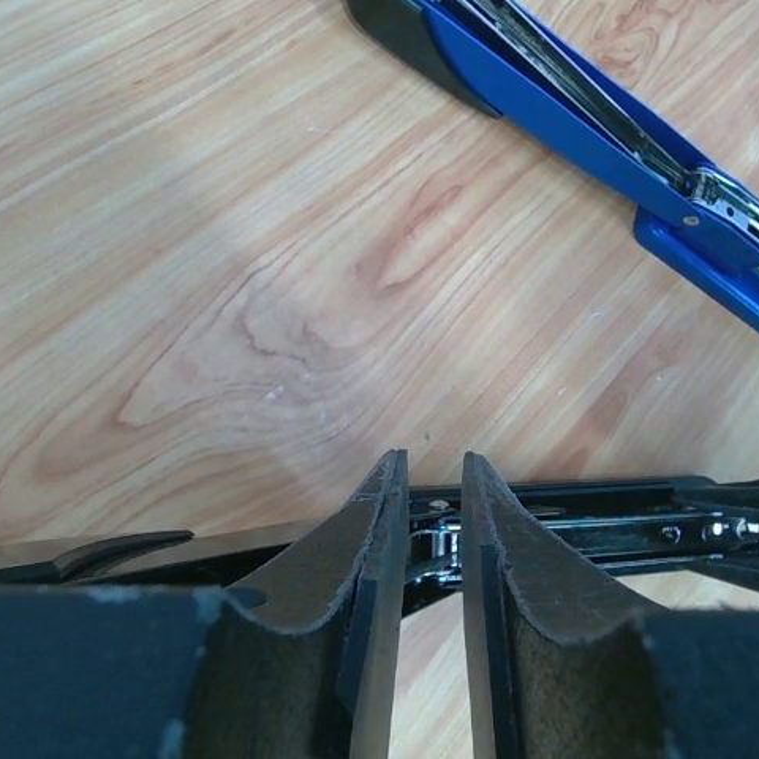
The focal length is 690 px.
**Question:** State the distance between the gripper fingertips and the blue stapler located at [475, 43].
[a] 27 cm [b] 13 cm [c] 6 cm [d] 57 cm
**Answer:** b

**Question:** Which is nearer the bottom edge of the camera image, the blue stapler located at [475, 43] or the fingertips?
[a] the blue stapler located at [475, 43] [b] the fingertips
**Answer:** b

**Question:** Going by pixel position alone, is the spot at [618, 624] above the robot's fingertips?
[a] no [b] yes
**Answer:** a

